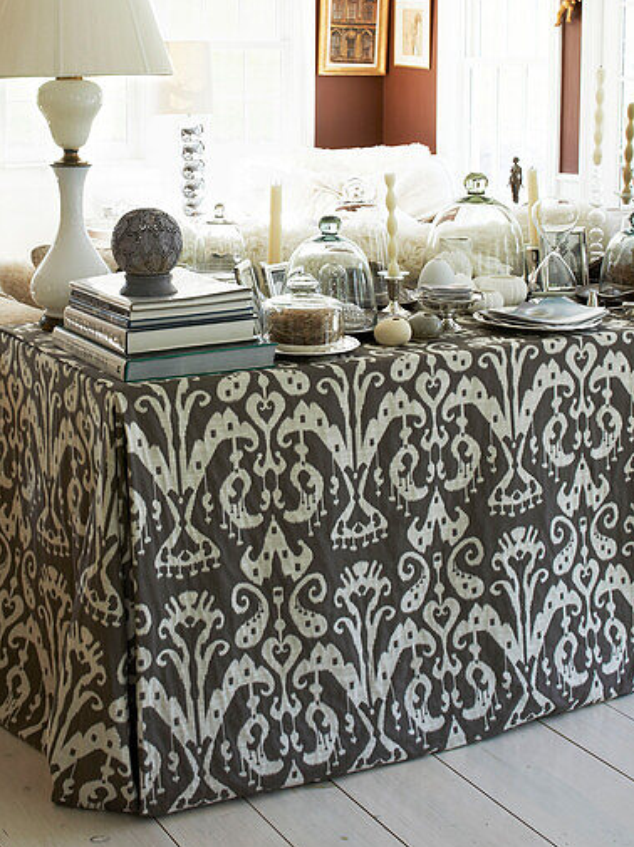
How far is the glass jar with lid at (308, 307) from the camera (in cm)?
278.1
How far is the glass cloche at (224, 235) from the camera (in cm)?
329.9
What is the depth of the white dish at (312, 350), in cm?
275.2
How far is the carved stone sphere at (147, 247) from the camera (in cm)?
268.6
